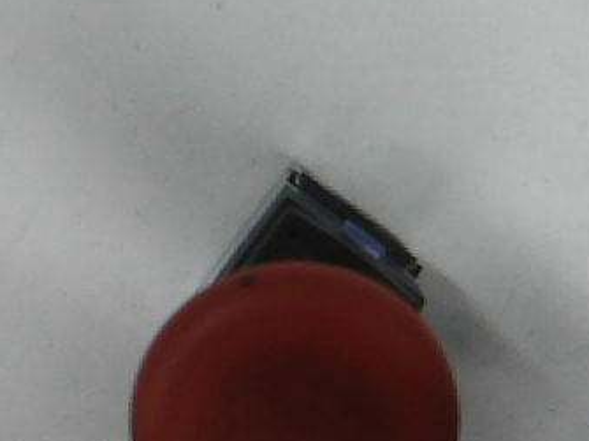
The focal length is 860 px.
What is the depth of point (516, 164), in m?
0.170
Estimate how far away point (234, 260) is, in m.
0.139
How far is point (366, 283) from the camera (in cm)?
9.9
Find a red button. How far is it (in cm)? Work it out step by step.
Pixel: (298, 412)
Edges: (132, 418), (458, 418)
Size in pixels = 458 - 132 = 326 px
Physical size ≈ 3.8 cm
Distance = focal length · physical size / size in pixels = 860 · 3.8 / 326 = 10.0 cm
